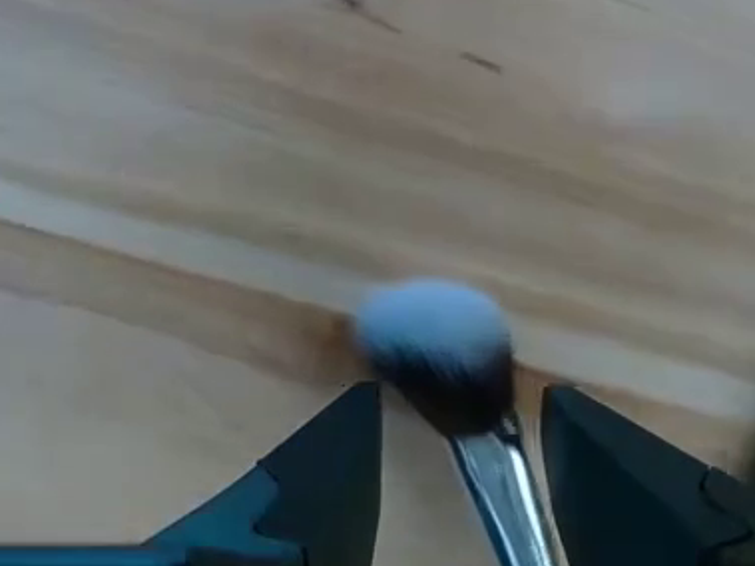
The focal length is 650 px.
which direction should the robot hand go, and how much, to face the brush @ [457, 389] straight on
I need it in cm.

0 centimeters left; 1 centimeter up.

